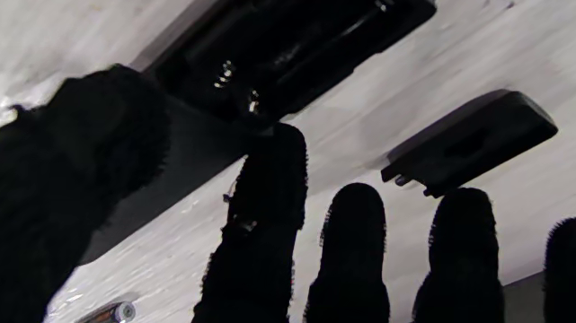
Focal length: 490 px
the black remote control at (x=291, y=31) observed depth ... 10 cm
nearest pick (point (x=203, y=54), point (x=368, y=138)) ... point (x=203, y=54)
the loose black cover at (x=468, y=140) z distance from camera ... 17 cm
